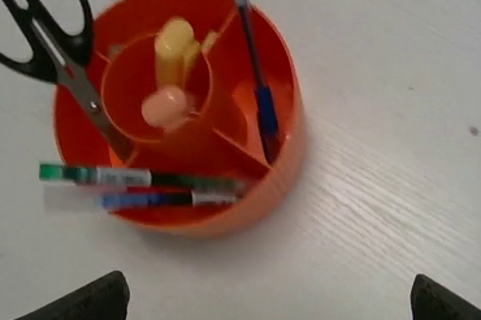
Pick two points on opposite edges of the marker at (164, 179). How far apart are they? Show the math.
Actual size ≈ 12.0 cm
Edges: (39, 172), (246, 185)
Size in pixels = √((246 - 39)² + (185 - 172)²) = 207 px
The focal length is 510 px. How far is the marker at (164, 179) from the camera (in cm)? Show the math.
Depth = focal length · actual size / size in pixels = 510 · 12.0 / 207 = 29.6 cm
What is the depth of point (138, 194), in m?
0.300
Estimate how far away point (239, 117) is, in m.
0.329
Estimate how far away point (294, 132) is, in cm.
29.6
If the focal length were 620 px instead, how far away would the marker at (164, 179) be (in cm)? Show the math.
Depth = focal length · actual size / size in pixels = 620 · 12.0 / 207 = 35.9 cm
